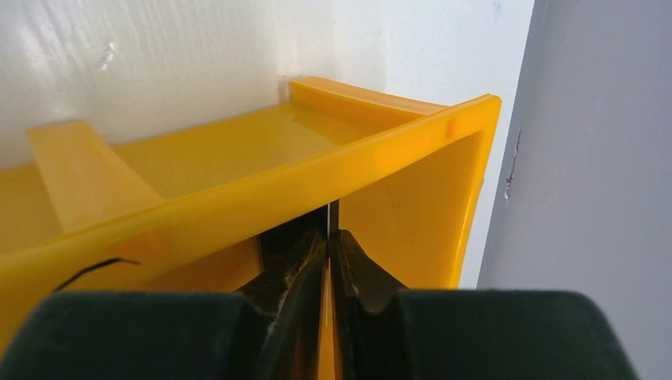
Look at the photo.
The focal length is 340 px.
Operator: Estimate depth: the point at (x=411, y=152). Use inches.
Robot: 3.8 in
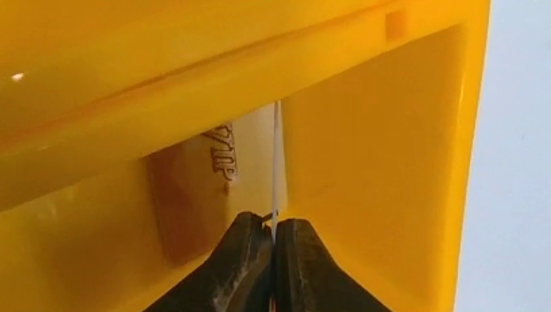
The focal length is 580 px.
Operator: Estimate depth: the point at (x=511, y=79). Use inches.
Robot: 12.6 in
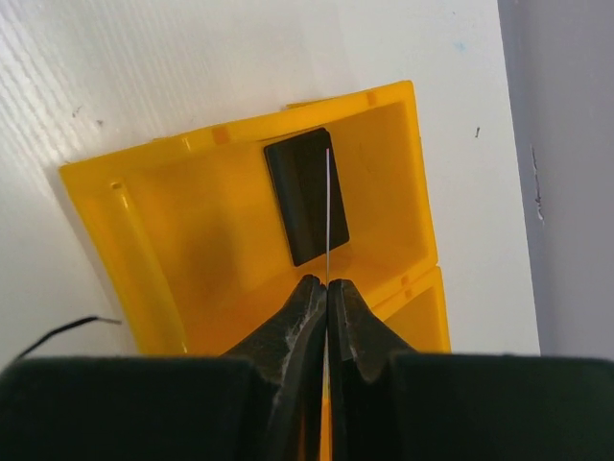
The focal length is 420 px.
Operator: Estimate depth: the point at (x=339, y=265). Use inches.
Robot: 11.8 in
